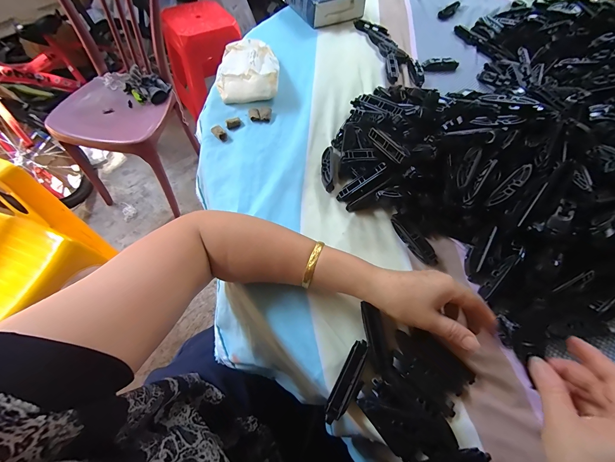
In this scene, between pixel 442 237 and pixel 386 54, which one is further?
pixel 386 54

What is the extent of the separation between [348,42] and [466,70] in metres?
0.264

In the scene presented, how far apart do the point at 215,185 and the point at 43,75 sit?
1.708m

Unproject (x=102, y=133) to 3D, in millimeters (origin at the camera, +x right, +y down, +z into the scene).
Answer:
(-806, -383, 1096)

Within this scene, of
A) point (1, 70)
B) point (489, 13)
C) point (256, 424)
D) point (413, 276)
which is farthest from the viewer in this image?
point (1, 70)

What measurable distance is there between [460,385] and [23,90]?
2510mm

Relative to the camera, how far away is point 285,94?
51.2 cm

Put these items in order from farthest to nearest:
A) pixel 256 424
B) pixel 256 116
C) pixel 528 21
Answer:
pixel 528 21, pixel 256 116, pixel 256 424

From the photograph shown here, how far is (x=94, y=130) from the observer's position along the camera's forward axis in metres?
1.090

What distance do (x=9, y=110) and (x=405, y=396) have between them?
195.5cm

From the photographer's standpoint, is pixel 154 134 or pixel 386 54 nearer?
pixel 386 54

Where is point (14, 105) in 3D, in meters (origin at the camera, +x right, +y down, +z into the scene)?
(-1.382, -0.590, 1.317)

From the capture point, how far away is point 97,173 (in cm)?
153.4

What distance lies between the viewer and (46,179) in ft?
4.514

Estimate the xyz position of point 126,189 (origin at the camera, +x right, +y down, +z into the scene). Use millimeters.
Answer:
(-950, -219, 1464)

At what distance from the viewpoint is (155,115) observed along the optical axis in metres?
1.096

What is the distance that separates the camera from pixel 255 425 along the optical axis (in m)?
0.379

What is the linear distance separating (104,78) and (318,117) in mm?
1187

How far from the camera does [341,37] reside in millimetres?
625

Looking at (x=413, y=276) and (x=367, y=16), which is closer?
(x=413, y=276)

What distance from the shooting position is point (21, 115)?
1.359m

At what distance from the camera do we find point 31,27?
1.439m

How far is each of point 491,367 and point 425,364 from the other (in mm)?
78
